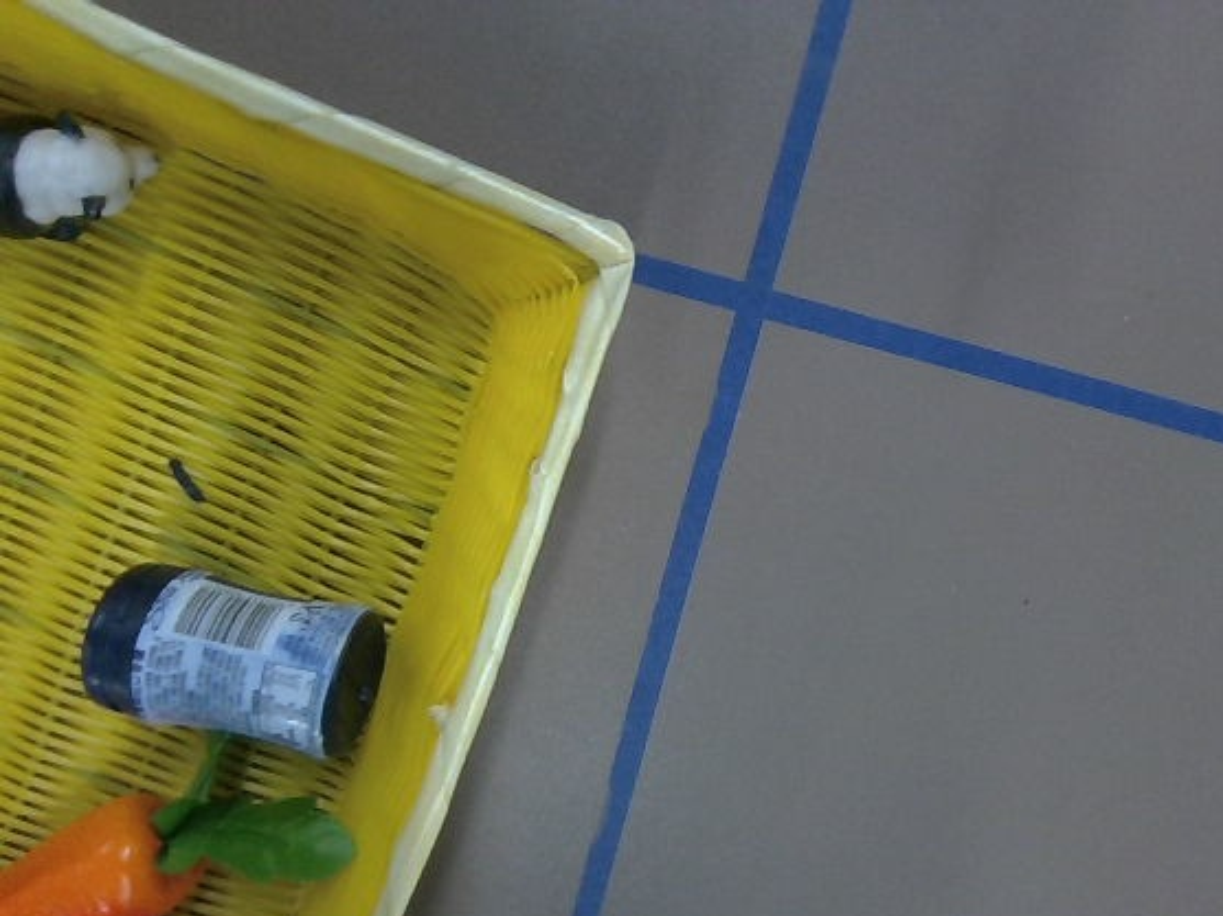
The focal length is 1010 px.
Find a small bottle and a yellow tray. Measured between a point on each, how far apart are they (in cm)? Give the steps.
Small bottle: pixel (183, 646), depth: about 30.8 cm
Yellow tray: pixel (334, 317), depth: about 33.5 cm
Offset across the image: about 11.2 cm
Depth offset = 33.5 - 30.8 = 2.7 cm
Straight-line distance = sqrt(offset across the image^2 + depth offset^2) = sqrt(11.2^2 + 2.7^2) = 11.5 cm
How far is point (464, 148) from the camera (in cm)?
33.6
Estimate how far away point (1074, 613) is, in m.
0.371
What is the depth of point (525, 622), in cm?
36.0
